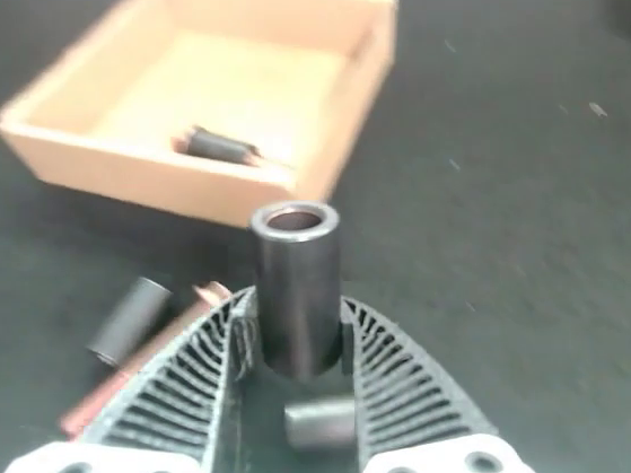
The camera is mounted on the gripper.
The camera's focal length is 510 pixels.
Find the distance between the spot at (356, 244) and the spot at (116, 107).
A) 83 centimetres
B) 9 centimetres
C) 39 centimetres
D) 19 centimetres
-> D
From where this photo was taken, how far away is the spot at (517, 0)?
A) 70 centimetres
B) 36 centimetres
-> B
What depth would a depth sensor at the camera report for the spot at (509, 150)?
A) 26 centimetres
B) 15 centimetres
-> A
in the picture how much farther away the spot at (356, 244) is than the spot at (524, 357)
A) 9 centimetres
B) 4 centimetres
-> B
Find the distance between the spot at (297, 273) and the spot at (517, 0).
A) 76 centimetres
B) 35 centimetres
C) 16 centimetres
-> B
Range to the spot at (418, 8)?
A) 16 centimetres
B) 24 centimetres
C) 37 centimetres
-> C
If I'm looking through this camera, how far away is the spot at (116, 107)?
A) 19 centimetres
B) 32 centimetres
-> B
